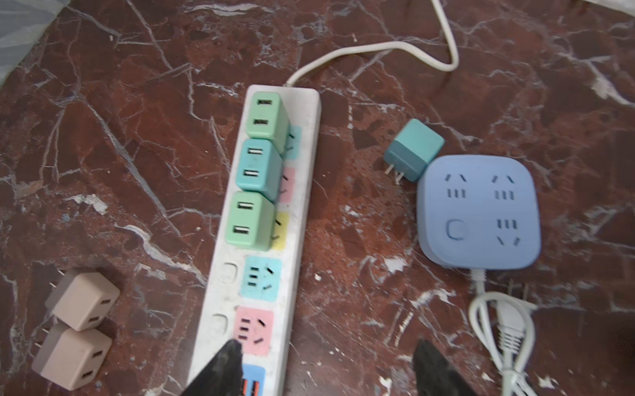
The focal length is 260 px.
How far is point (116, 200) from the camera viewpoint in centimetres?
30.4

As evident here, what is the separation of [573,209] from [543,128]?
84 millimetres

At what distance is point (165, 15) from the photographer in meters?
0.36

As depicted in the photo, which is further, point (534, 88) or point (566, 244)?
point (534, 88)

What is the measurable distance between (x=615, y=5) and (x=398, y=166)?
0.34m

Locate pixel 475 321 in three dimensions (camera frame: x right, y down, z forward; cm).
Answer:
(14.2, 10.4, 22.8)

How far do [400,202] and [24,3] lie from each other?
61.1 cm

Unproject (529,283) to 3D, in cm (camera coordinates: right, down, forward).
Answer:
(20.2, 7.6, 24.1)

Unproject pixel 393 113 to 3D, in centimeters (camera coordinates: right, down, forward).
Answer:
(8.6, -9.0, 29.6)

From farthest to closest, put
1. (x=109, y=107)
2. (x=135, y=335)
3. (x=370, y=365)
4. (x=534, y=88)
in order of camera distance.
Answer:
1. (x=109, y=107)
2. (x=534, y=88)
3. (x=135, y=335)
4. (x=370, y=365)

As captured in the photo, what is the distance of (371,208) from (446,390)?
21.0 centimetres

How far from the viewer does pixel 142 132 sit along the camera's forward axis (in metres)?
0.32

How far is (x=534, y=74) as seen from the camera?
0.29m

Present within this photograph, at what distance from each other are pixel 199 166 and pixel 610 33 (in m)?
0.49

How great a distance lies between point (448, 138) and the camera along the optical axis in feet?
0.93

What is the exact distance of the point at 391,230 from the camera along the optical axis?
0.870 feet

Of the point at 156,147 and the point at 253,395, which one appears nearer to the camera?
the point at 253,395

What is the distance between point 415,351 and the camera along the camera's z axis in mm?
92

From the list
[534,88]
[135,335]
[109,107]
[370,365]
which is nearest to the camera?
[370,365]

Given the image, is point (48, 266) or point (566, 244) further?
point (48, 266)

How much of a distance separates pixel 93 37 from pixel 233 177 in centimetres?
30.4

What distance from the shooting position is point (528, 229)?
22.4 cm

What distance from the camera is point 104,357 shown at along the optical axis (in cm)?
26.3
